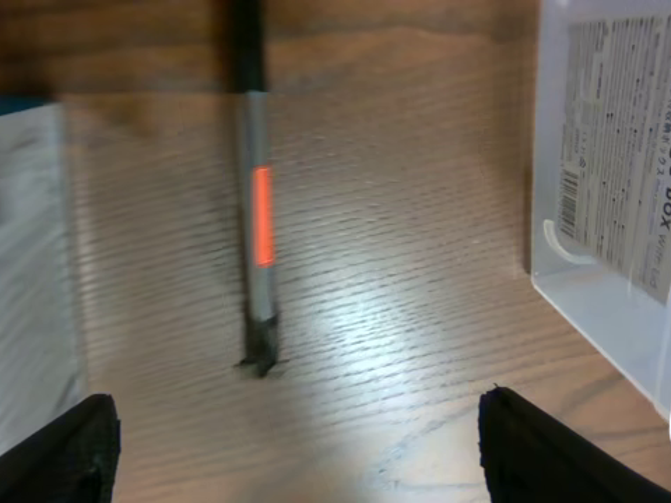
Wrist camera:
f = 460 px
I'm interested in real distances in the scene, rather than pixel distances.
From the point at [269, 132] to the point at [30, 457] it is 13.7 centimeters.
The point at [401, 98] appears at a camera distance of 18.1 centimeters.
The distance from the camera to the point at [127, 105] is 16.1 centimeters.
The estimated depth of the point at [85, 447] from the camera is 7.2 centimeters.
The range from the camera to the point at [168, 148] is 17.0 centimeters.
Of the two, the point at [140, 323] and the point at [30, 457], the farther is the point at [140, 323].
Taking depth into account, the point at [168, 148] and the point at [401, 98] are 9.3 centimeters apart.
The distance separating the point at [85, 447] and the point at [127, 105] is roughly 12.8 centimeters.
